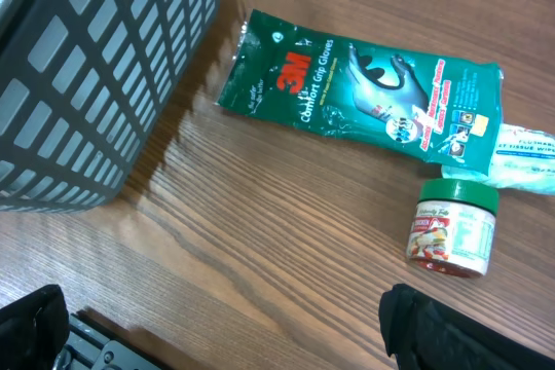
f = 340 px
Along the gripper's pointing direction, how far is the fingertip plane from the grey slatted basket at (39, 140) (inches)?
The grey slatted basket at (39, 140) is 4.3 inches ahead.
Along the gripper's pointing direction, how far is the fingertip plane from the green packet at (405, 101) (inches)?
The green packet at (405, 101) is 11.8 inches ahead.
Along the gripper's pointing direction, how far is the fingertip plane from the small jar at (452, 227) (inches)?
The small jar at (452, 227) is 7.4 inches ahead.
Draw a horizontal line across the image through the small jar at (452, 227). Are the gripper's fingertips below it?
Yes.
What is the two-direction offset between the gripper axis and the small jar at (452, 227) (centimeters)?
To center the small jar at (452, 227) on the tool axis, the gripper moves 20.8 centimeters to the right and 9.7 centimeters down.
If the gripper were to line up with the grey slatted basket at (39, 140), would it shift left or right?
Left for the grey slatted basket at (39, 140).
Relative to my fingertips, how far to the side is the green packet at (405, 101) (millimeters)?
About 196 millimeters to the right.
